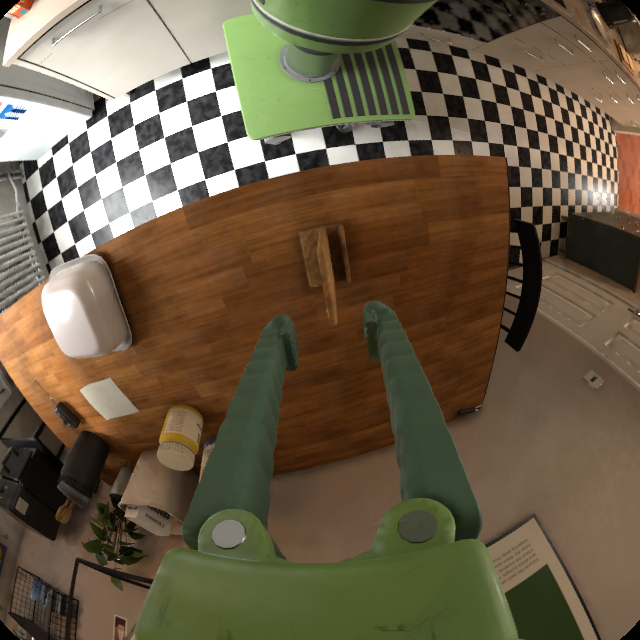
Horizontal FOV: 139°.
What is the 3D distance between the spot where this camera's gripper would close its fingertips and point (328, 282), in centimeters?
8.7

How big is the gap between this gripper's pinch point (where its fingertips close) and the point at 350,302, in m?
0.27

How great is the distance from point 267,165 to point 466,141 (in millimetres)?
1204

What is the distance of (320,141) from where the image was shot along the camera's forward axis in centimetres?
111.9

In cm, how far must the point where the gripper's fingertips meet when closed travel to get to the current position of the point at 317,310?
26.3

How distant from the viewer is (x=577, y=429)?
535mm

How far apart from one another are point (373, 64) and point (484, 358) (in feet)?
3.32

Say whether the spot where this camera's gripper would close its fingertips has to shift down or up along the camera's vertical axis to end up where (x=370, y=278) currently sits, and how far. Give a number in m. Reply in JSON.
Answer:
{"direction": "up", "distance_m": 0.088}

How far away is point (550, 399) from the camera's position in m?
0.68

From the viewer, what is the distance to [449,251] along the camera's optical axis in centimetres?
48.2

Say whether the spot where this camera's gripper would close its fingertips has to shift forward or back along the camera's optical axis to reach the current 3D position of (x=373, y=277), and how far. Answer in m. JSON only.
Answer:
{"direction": "forward", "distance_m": 0.249}

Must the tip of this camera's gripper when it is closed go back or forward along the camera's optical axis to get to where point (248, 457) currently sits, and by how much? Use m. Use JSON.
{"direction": "back", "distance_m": 0.151}

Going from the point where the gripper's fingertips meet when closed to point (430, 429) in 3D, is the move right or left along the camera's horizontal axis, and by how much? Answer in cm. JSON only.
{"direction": "right", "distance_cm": 2.9}

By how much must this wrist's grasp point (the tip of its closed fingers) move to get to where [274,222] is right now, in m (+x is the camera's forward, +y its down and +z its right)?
(0.174, -0.170, -0.083)

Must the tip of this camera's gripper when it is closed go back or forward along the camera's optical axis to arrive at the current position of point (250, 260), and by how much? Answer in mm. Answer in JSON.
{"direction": "forward", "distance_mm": 197}

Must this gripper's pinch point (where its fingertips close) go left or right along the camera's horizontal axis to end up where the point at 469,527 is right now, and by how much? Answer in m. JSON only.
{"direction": "right", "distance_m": 0.028}

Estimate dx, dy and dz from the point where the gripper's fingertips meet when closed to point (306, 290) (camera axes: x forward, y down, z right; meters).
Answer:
(0.239, -0.063, -0.033)

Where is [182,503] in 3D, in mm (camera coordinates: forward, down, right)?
(533, 502, -377)

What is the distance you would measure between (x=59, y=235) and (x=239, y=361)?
5.400 feet

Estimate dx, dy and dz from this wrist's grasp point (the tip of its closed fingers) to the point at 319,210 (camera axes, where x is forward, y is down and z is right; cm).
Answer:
(17.7, -19.1, -1.0)
